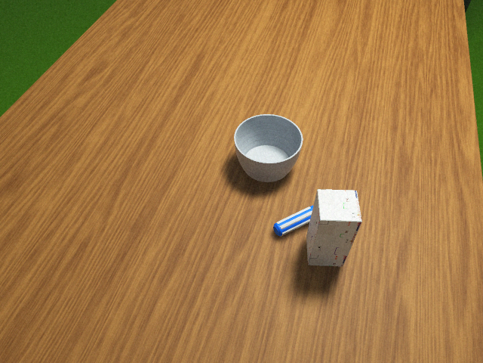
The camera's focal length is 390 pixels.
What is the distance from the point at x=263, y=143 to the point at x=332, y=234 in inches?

10.1

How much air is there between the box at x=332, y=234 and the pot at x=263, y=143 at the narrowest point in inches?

3.9

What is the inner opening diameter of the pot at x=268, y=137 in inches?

4.1

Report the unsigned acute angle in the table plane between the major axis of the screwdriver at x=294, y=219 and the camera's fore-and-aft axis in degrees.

62

